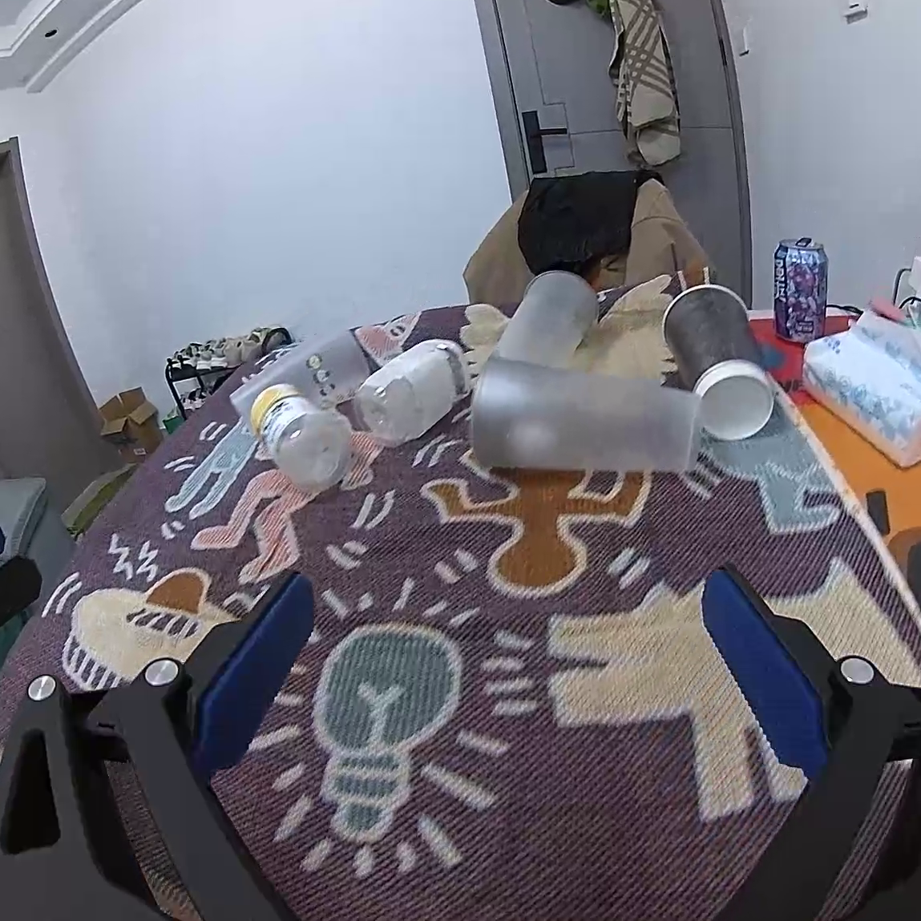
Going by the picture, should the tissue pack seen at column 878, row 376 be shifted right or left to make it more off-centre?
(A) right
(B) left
A
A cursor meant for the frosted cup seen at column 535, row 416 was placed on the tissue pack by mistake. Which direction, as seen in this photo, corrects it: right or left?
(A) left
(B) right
A
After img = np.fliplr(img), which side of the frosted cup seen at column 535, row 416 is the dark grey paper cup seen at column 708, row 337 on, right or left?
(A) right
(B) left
B
